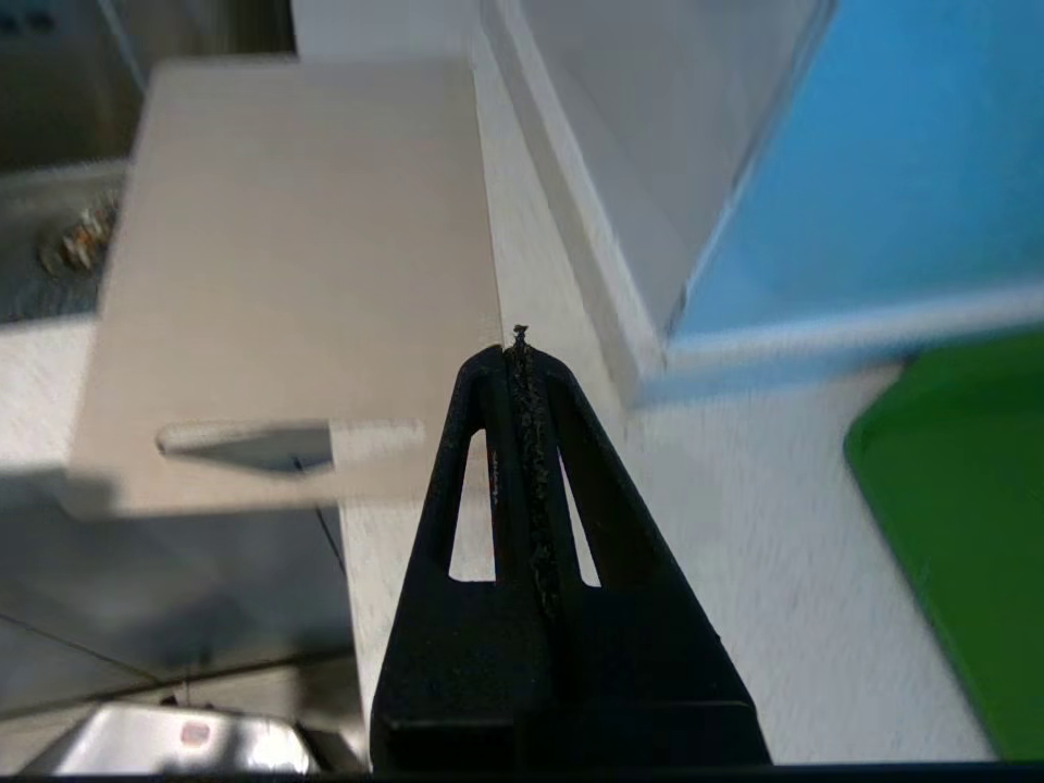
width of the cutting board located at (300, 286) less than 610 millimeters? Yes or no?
Yes
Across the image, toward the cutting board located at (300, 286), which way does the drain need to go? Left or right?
Right
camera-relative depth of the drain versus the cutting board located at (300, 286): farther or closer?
Farther
